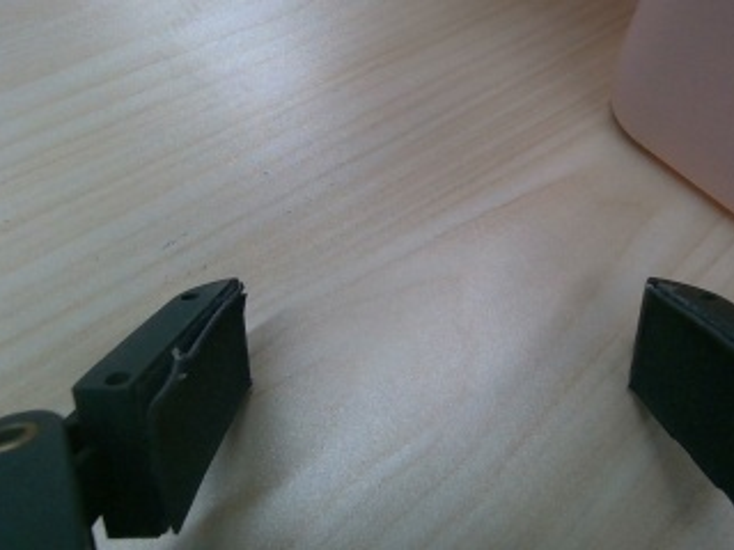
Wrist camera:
What distance separates the spot at pixel <636, 399> from the camera?
[a] 34 millimetres
[b] 19 millimetres
[c] 58 millimetres
[d] 100 millimetres
Answer:
d
Estimate the extra distance from the camera to the spot at pixel <519, 216> compared with the spot at pixel <196, 349>.
[a] 107 millimetres
[b] 52 millimetres
Answer:
b
Which is closest to the camera between the spot at pixel <494, 58> and the spot at pixel <537, 379>?
[a] the spot at pixel <494, 58>
[b] the spot at pixel <537, 379>
Answer:
b
Compute the depth of the spot at pixel <333, 489> in camera coordinates.
[a] 24 millimetres
[b] 95 millimetres
[c] 12 millimetres
[d] 48 millimetres
Answer:
b
What distance separates the spot at pixel <494, 58> from the spot at pixel <519, 216>?
[a] 59 millimetres
[b] 257 millimetres
[c] 157 millimetres
[d] 96 millimetres
Answer:
a
